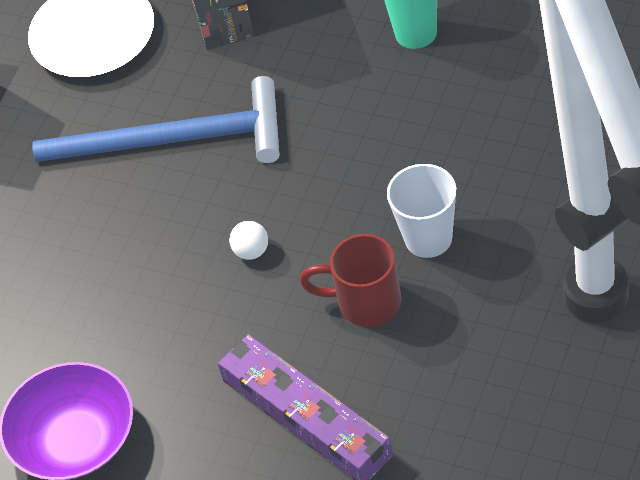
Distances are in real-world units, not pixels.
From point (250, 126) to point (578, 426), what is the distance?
0.544 meters

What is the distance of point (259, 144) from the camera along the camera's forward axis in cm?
232.4

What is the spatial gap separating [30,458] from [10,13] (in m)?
0.658

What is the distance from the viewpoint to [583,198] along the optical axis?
200.4 centimetres

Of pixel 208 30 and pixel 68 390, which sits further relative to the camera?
pixel 208 30

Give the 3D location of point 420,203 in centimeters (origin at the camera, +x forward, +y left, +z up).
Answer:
(223.6, -11.1, 4.0)

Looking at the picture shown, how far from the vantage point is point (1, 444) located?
83.16 inches

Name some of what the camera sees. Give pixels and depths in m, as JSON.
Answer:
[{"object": "mug", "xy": [360, 280], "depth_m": 2.218}, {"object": "bowl", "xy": [66, 421], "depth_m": 2.160}]

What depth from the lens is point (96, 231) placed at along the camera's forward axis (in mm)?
2312

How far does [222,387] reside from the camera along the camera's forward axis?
2.165m

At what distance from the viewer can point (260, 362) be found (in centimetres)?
213.2

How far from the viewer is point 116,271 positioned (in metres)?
2.274

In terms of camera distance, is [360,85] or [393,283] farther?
[360,85]

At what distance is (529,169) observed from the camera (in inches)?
89.86

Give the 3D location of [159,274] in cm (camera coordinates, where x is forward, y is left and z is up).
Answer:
(226.4, 17.9, -3.8)

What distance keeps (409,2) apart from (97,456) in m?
0.636

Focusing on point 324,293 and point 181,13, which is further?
point 181,13

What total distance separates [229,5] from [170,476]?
603 millimetres
